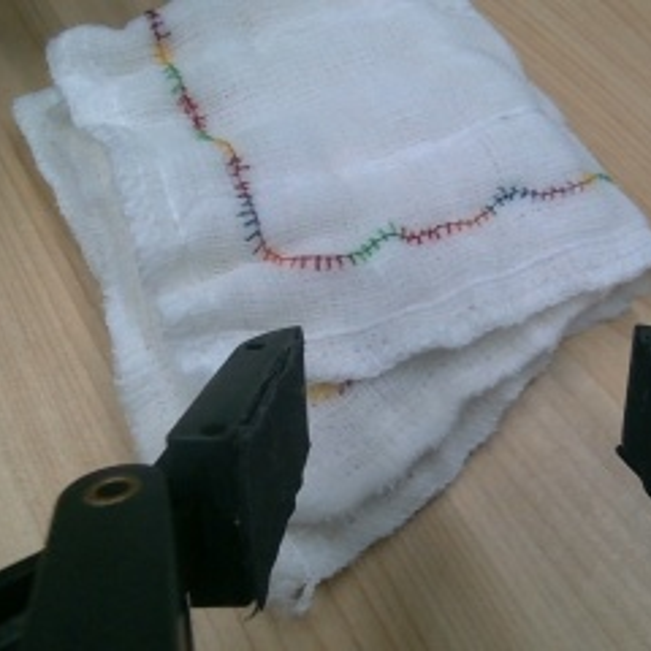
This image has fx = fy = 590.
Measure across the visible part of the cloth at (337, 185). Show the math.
Actual size ≈ 14.4 cm
Edge pixels: (117, 379), (502, 40)
Apparent size = √((502 − 117)² + (379 − 40)²) = 513 px
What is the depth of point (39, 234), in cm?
15.9
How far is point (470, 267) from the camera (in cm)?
14.4
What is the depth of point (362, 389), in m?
0.136
